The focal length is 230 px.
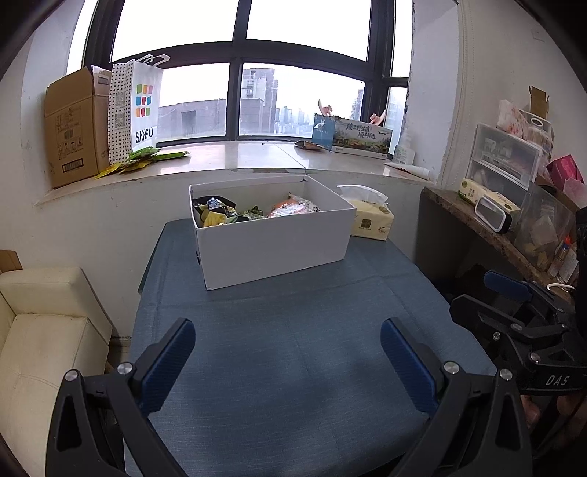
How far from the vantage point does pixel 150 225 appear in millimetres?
537

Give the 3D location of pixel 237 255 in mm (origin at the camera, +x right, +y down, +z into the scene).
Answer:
(-82, 2, 350)

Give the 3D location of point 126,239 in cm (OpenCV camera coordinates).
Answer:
(-47.8, -4.5, 53.3)

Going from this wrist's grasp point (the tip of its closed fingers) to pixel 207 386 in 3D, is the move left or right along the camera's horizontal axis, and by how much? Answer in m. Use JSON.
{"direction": "left", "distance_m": 0.102}

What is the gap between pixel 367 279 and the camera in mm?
428

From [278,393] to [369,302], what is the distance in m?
0.223

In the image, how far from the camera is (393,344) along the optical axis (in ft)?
0.313

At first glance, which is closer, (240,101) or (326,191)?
(326,191)

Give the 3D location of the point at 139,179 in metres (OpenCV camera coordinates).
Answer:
(-0.383, -0.192, 0.460)

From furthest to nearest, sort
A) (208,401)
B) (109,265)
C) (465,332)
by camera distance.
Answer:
(109,265), (465,332), (208,401)

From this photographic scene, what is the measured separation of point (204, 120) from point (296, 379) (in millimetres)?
1098

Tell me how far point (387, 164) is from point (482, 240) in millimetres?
796

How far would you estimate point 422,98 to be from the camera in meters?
0.656

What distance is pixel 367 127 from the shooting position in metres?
0.826

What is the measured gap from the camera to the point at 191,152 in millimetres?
696

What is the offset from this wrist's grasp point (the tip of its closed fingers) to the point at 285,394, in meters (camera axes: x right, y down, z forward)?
(-0.005, 0.136, 0.106)

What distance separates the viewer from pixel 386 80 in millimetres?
841

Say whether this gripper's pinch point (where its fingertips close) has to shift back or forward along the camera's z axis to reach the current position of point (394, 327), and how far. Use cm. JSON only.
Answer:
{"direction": "back", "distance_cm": 3.3}

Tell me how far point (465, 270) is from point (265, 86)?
1.539 m

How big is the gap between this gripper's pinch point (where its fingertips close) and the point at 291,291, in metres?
0.254

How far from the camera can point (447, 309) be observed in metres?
0.366

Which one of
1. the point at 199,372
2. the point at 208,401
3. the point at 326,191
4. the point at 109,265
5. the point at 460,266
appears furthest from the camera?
the point at 460,266

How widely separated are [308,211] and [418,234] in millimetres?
625

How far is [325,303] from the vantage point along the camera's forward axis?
0.367 meters

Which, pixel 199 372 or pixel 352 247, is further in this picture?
pixel 352 247

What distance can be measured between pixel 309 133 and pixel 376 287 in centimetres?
94.8

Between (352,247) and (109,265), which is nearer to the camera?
(352,247)
